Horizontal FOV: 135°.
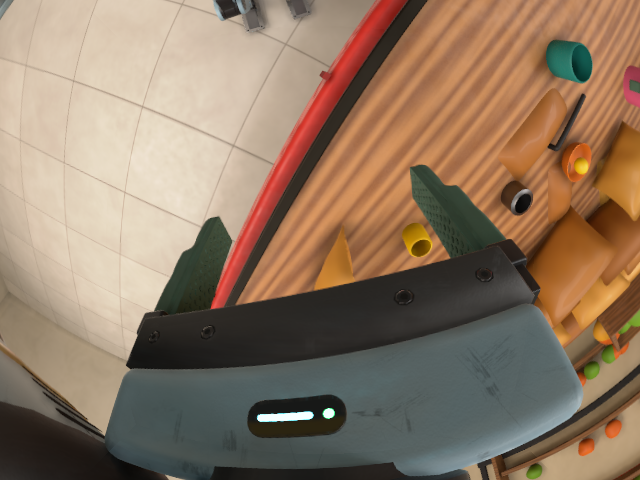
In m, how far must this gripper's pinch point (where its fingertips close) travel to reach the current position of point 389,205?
0.50

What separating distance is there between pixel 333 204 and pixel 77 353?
4114 millimetres

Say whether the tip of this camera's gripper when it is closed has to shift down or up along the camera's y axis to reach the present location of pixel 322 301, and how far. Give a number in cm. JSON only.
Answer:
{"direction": "down", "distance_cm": 3.4}

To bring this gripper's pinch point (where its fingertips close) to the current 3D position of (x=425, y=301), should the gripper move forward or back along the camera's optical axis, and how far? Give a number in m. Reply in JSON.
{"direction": "back", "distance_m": 0.095}

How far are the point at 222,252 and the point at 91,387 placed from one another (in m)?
4.05

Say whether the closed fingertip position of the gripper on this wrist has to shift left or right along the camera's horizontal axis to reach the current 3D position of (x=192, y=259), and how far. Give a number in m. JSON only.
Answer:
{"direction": "left", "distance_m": 0.058}

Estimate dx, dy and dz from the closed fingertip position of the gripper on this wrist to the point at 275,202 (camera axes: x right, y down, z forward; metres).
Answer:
(-0.106, -0.073, 0.508)

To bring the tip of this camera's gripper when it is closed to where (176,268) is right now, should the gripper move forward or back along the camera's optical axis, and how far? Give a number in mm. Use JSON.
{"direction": "back", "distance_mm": 33}

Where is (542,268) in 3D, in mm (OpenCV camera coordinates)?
(708, 91, 662)

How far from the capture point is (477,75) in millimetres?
432

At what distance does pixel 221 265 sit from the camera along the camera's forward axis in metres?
0.14

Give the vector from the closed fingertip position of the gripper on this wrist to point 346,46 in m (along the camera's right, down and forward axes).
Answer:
(0.061, -0.404, 0.339)

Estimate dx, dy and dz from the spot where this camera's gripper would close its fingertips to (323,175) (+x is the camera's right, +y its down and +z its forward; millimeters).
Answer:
(10, -118, 418)

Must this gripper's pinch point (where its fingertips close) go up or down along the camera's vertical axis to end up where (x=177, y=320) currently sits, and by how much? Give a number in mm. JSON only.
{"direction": "down", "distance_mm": 44}

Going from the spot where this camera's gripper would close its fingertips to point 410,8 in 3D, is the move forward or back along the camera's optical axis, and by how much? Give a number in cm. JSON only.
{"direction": "forward", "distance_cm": 19.8}

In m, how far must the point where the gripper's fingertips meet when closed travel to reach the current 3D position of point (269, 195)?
0.52

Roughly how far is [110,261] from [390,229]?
2241mm

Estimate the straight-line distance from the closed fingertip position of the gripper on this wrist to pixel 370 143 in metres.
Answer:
0.43

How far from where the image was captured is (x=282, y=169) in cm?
61.0

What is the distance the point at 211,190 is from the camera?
150.5cm
